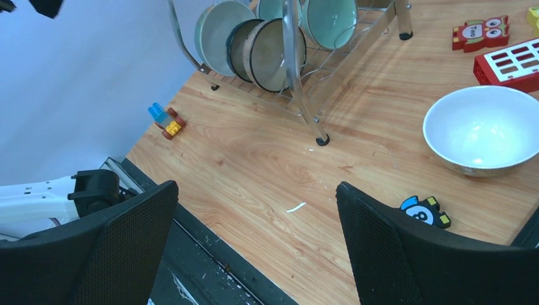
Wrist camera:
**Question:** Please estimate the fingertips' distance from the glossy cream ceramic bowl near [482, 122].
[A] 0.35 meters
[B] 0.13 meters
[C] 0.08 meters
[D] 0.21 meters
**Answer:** [A]

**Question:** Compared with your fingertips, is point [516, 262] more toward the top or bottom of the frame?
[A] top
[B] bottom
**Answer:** [B]

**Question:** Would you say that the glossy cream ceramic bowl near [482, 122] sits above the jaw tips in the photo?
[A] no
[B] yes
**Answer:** [B]

